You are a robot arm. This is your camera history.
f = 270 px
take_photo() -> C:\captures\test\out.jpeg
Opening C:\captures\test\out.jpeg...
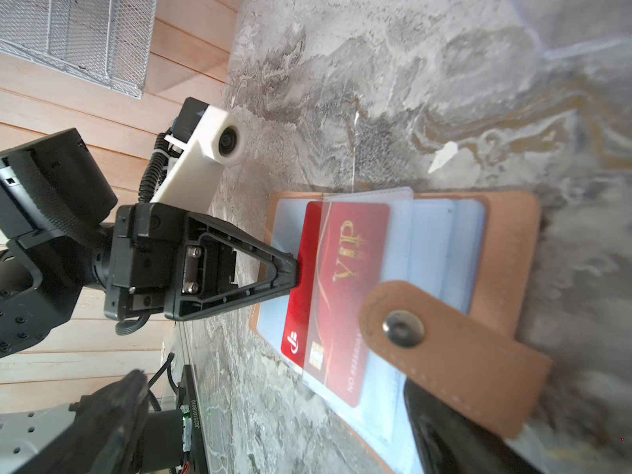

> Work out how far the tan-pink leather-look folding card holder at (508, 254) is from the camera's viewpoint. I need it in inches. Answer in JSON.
{"estimate_in": 3}
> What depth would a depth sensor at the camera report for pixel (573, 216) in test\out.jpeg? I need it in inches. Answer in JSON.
{"estimate_in": 3}
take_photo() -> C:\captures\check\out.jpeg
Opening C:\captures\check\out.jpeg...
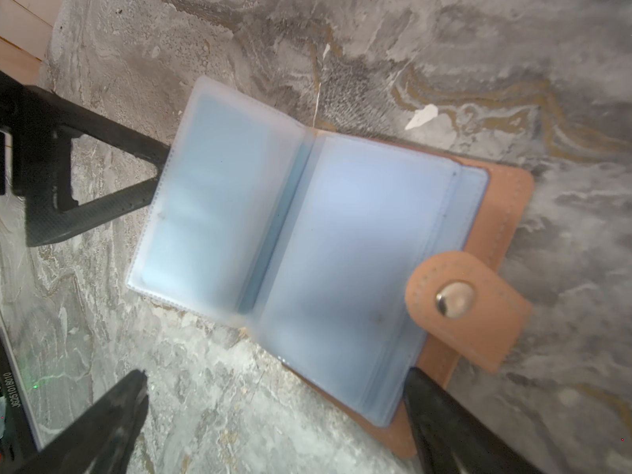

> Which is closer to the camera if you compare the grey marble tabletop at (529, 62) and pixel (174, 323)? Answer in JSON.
{"estimate": "grey marble tabletop at (529, 62)"}
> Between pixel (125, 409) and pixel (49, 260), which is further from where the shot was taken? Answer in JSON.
{"estimate": "pixel (49, 260)"}
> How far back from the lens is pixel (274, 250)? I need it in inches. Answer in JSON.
{"estimate_in": 5}
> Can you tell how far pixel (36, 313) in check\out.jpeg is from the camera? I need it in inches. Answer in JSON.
{"estimate_in": 9}
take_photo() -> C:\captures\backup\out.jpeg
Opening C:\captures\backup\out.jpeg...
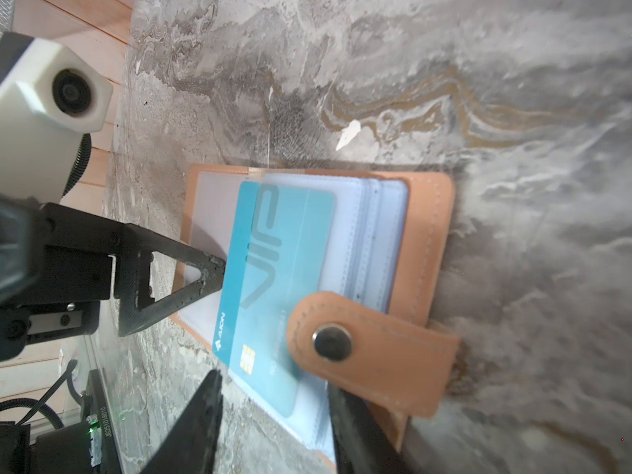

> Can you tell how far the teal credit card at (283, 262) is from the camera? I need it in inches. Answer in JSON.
{"estimate_in": 4}
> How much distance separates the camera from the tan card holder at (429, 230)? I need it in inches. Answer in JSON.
{"estimate_in": 3}
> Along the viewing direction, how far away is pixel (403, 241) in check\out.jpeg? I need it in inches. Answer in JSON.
{"estimate_in": 4}
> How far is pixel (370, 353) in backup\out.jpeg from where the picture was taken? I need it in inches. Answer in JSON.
{"estimate_in": 3}
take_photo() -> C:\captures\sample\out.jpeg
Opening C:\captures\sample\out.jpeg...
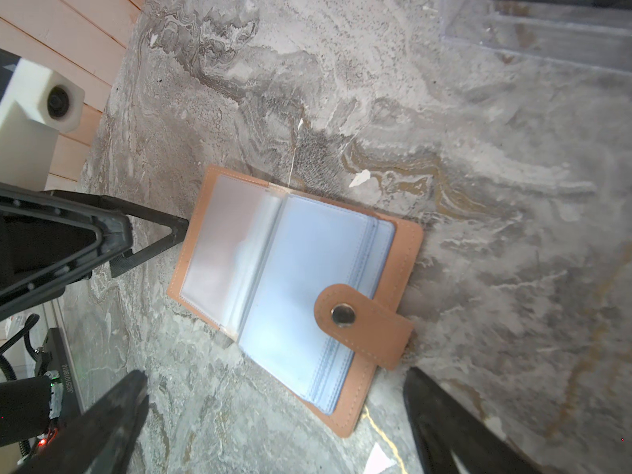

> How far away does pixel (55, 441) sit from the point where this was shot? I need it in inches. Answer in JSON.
{"estimate_in": 2}
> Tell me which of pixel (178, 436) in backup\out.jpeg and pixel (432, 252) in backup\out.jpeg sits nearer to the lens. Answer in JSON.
{"estimate": "pixel (178, 436) in backup\\out.jpeg"}
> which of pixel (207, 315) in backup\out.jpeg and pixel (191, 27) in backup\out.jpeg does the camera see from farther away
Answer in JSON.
{"estimate": "pixel (191, 27) in backup\\out.jpeg"}
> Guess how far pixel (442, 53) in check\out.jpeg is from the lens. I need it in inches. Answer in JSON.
{"estimate_in": 5}
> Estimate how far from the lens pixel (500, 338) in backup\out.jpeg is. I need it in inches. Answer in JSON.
{"estimate_in": 3}
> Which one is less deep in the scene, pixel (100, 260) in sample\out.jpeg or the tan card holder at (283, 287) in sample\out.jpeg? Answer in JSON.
{"estimate": "pixel (100, 260) in sample\\out.jpeg"}
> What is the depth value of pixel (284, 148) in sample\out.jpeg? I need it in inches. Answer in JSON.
{"estimate_in": 7}
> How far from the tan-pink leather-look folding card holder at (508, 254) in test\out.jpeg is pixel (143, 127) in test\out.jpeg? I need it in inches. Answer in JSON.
{"estimate_in": 23}
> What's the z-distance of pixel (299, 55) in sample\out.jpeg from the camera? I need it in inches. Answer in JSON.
{"estimate_in": 8}
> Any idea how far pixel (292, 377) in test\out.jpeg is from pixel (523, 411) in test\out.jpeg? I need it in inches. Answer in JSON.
{"estimate_in": 5}
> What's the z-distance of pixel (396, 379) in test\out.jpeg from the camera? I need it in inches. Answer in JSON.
{"estimate_in": 4}
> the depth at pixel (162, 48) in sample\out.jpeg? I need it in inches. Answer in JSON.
{"estimate_in": 13}
